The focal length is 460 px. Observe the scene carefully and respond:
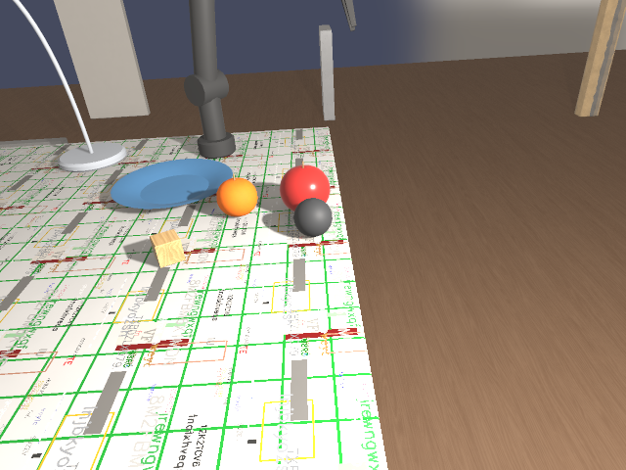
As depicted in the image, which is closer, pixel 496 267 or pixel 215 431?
pixel 215 431

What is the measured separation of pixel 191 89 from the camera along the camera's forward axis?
0.915m

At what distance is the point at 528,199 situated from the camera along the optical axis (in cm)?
219.0

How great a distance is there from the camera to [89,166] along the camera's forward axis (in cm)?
94.4

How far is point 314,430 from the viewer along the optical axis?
0.401 meters

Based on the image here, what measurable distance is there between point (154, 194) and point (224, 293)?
341 millimetres

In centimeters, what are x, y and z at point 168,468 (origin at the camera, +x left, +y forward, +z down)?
(11.9, 37.9, 19.2)

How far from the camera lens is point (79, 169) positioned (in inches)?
37.15

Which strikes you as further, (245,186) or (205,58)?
(205,58)

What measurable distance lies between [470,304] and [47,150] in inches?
52.59

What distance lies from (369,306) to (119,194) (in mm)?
998

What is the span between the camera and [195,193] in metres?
0.823

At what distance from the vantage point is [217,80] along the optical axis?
917 mm

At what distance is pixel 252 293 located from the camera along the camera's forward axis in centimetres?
57.2

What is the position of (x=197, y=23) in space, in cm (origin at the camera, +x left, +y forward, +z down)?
(21.2, 84.0, -38.6)

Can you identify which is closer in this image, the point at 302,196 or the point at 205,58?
the point at 302,196

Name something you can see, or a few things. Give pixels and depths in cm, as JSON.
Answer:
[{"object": "block", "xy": [167, 248], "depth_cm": 62.3}, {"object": "plate", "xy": [170, 183], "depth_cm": 86.6}, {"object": "ball", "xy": [312, 217], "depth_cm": 64.2}]

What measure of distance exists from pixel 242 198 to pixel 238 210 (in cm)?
2.0
